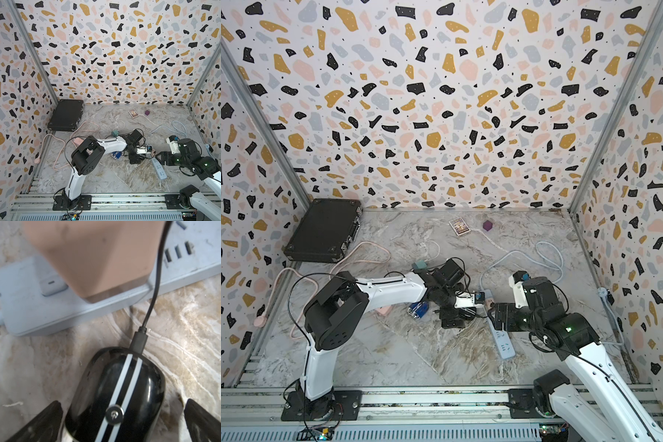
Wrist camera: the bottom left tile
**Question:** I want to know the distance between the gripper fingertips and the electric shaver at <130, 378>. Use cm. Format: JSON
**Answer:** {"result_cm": 3.9}

